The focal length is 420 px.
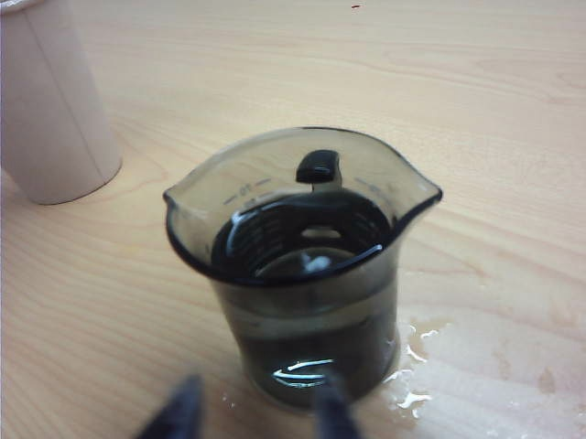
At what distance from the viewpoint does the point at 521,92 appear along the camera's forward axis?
0.783ft

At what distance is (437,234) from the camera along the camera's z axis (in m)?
0.165

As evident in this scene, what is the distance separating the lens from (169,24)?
17.99 inches

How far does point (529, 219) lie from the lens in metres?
0.164

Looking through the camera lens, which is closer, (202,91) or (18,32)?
(18,32)

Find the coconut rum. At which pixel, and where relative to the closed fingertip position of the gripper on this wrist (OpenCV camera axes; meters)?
(306, 351), offset (0.011, -0.004, 0.008)

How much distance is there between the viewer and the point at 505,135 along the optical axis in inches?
8.24

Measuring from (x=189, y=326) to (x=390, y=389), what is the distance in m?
0.070

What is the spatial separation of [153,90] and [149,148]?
0.093 meters

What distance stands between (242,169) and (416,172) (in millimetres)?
104

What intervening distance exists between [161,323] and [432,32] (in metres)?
0.300

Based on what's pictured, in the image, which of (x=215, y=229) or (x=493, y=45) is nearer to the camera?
(x=215, y=229)

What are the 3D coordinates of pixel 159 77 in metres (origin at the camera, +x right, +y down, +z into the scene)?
(-0.112, -0.114, 0.338)

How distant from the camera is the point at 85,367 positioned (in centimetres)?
14.0

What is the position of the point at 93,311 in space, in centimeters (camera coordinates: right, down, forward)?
(-7.7, 3.5, 15.8)

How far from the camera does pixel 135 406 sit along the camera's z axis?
8.9cm

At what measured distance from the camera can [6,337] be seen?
0.154 metres

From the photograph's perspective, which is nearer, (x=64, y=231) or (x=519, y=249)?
(x=519, y=249)
